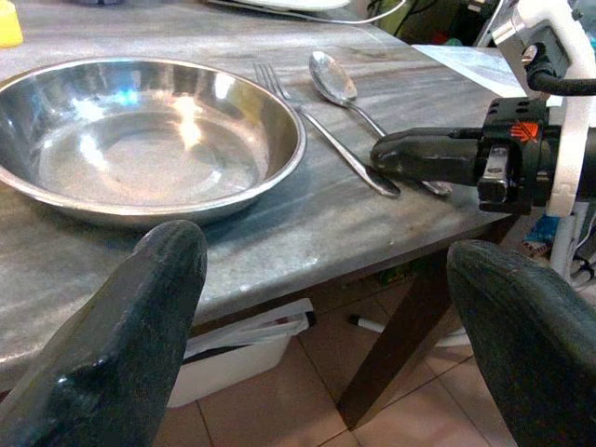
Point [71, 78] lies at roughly 22.1 centimetres from the camera.
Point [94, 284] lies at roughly 15.7 centimetres from the camera.
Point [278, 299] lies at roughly 19.1 centimetres from the camera.
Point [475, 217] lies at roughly 25.4 centimetres from the camera.
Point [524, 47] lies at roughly 18.3 centimetres from the camera.
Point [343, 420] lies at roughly 83.2 centimetres from the camera.
